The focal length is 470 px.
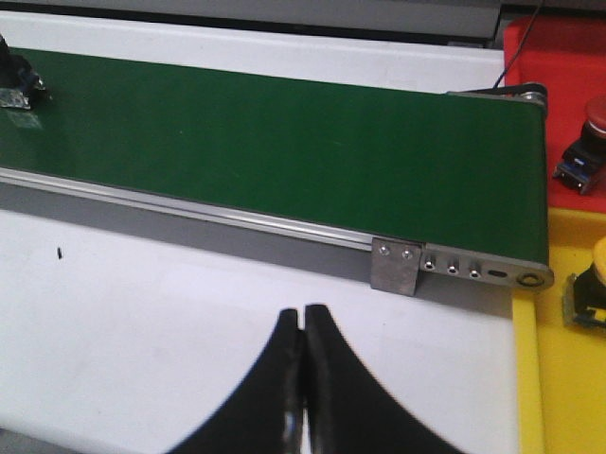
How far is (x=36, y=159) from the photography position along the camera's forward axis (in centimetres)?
38.8

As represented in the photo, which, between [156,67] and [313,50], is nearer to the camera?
[156,67]

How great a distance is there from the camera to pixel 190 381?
0.338m

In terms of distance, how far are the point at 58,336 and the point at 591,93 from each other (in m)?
0.535

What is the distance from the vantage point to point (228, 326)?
36.0cm

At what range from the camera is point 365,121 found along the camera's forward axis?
0.376 m

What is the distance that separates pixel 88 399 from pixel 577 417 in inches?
12.98

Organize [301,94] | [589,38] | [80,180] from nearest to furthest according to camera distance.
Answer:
[80,180] < [301,94] < [589,38]

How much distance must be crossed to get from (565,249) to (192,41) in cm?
47.9

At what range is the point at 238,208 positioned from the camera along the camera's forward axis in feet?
1.103

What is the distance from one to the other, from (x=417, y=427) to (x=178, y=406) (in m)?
0.301

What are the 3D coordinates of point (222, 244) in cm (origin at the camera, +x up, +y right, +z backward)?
(-2.5, -6.7, -40.5)

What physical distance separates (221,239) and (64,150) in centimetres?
14.8

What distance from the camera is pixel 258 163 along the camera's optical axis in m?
0.360

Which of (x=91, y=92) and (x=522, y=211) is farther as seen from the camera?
(x=91, y=92)

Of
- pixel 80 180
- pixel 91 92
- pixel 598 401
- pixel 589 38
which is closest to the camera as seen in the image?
pixel 598 401

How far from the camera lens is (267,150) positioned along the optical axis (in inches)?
14.45

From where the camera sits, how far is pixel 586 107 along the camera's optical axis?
355 mm

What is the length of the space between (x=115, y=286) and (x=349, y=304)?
0.196m

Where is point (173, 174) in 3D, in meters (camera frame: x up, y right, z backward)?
(0.032, -0.098, -0.362)

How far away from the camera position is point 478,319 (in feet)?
1.128

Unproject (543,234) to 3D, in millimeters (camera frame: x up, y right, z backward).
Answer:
(-12, 156, -301)

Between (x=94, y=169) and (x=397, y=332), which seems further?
(x=94, y=169)
